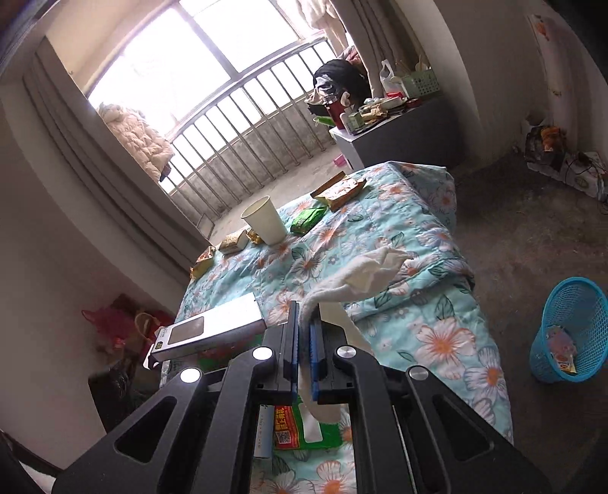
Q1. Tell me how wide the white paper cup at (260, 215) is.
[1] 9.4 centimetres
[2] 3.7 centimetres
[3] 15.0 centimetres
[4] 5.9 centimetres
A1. 4

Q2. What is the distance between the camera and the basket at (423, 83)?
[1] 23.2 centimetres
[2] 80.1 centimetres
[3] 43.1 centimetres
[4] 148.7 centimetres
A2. 2

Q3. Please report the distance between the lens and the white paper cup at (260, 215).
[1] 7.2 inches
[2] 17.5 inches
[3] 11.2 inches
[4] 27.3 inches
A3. 2

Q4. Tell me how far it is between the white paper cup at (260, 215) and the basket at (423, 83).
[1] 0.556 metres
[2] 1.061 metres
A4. 2

